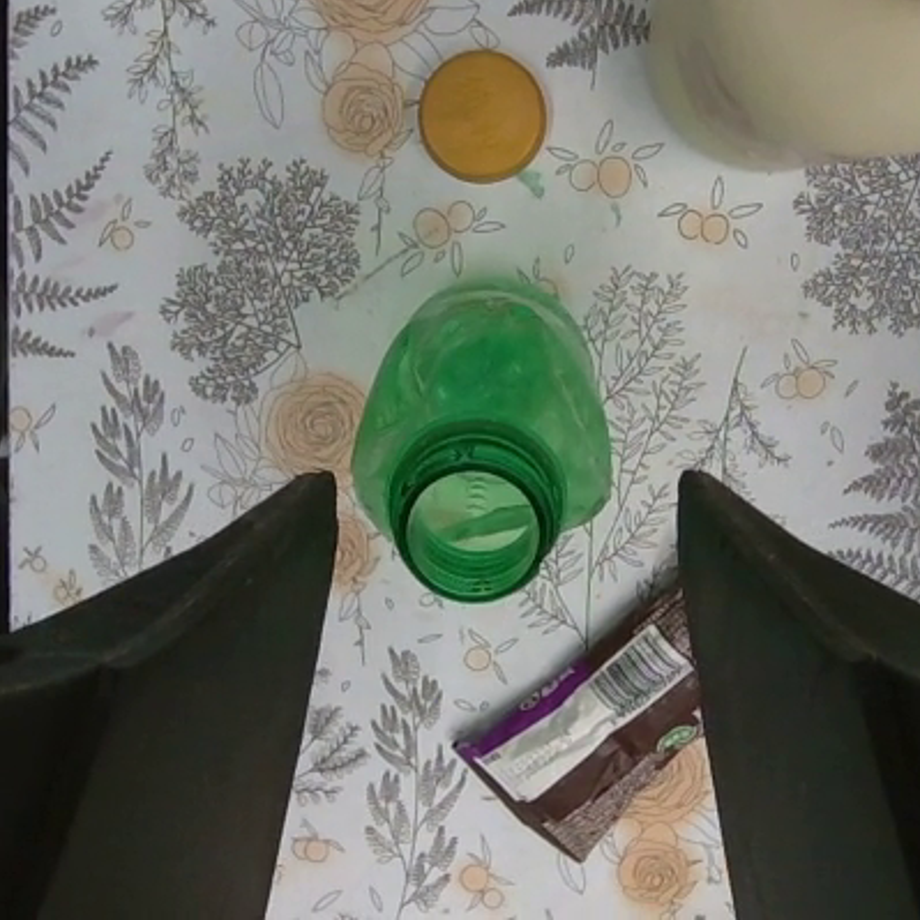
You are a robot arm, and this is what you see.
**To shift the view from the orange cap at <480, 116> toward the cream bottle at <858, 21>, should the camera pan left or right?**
right

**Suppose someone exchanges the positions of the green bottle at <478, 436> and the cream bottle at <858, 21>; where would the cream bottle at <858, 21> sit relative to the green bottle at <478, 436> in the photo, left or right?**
left

